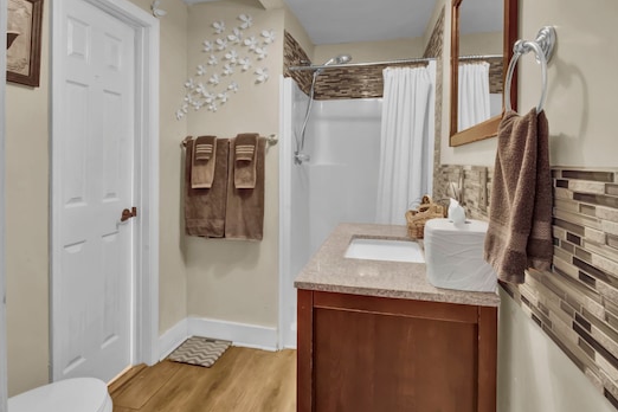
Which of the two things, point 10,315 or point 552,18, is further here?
point 10,315

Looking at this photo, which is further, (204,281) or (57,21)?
(204,281)

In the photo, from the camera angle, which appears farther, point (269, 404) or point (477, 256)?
point (269, 404)

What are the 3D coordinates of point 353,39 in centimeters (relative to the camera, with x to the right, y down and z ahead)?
(38, -143, 295)

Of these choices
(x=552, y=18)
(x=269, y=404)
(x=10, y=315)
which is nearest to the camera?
(x=552, y=18)

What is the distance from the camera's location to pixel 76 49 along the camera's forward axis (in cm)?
168

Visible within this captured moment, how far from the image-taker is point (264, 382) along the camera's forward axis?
6.73 feet

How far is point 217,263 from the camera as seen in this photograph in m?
2.47

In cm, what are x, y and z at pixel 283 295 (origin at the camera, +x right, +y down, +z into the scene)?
(-18, 61, 240)

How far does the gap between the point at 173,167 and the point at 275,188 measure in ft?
2.35

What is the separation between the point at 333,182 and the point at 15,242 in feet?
7.43

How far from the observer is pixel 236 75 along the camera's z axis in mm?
2323

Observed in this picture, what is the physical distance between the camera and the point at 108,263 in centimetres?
196

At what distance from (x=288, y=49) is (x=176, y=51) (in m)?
0.75

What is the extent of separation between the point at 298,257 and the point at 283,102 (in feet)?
3.89

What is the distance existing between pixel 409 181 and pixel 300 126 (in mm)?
917

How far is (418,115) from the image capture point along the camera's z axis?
7.97 feet

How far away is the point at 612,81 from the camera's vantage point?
557 millimetres

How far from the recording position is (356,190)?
3.10 meters

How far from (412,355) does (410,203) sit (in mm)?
1500

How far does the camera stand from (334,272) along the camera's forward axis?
1237 mm

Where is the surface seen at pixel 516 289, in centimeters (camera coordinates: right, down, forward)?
(56, 23, 97)

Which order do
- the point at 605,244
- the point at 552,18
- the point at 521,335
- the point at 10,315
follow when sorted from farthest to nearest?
the point at 10,315 → the point at 521,335 → the point at 552,18 → the point at 605,244
